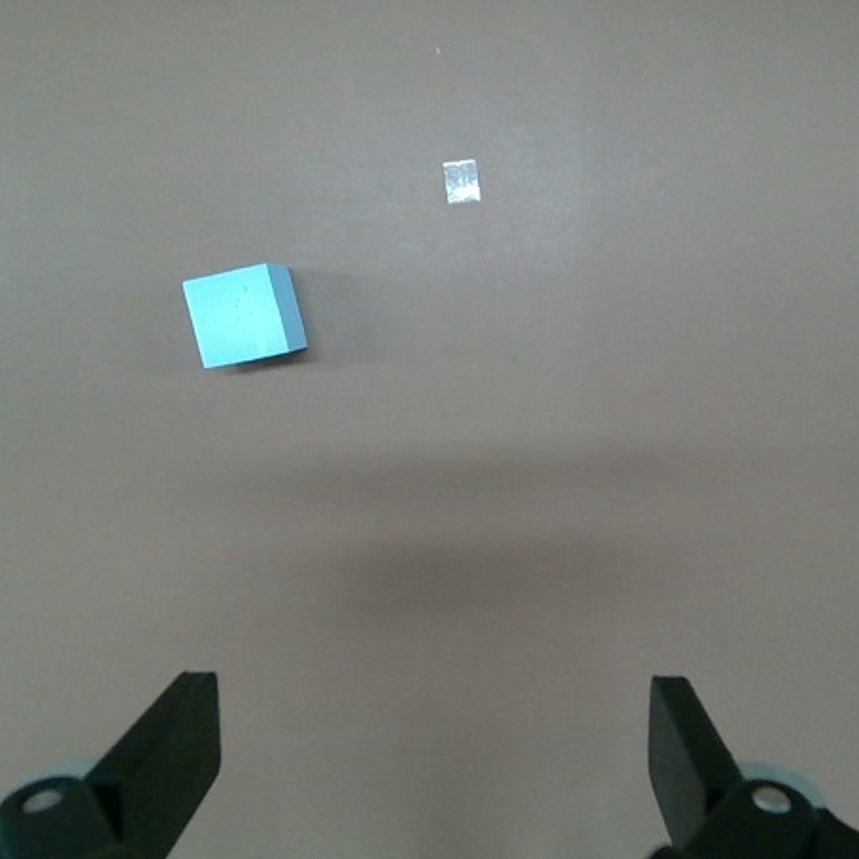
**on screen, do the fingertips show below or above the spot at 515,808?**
above

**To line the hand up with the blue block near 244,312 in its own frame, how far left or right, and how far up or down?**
left: 5.9 in / up: 4.0 in

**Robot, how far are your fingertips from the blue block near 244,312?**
15.0 in

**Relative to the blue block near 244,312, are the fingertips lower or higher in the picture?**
lower

